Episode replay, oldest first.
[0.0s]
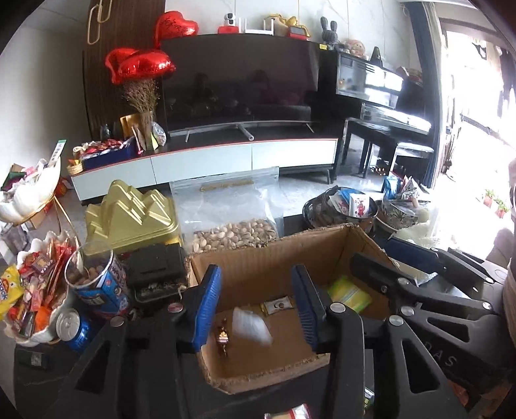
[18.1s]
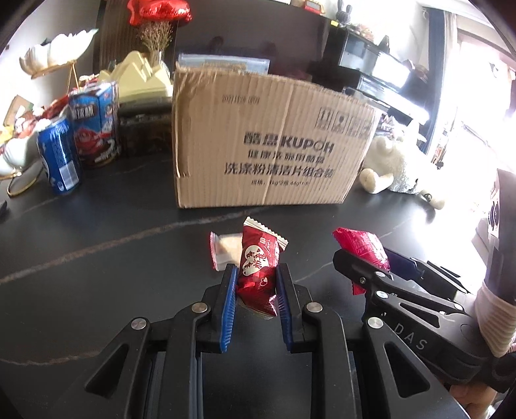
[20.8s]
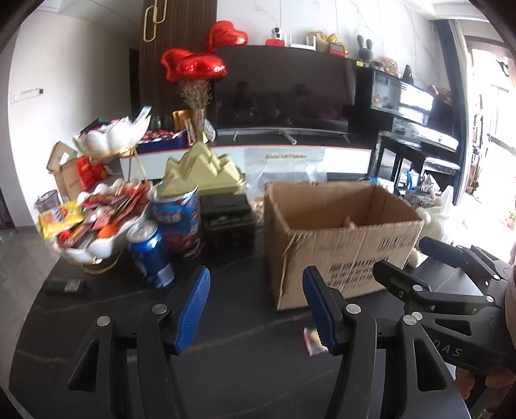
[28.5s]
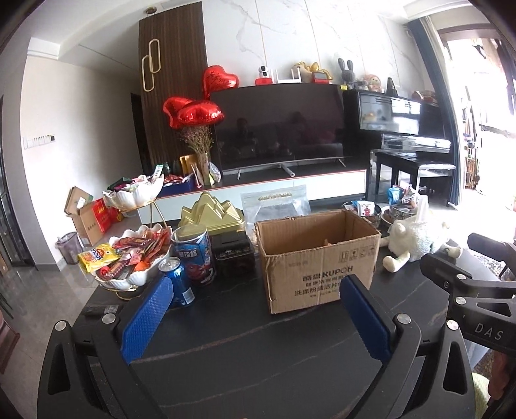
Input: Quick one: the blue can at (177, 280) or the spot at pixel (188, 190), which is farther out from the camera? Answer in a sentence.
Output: That's the spot at pixel (188, 190).
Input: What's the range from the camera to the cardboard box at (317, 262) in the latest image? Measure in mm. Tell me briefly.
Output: 340mm or so.
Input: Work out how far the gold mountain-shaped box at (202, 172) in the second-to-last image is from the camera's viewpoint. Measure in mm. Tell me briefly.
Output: 441mm or so.
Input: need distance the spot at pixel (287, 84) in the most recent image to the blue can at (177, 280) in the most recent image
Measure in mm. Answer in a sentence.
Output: That's roughly 1690mm.
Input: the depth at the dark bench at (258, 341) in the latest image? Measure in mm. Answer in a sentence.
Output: The camera is 329mm from the dark bench at (258, 341) in the latest image.
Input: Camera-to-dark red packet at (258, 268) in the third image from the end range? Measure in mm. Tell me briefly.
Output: Roughly 112mm from the viewpoint.
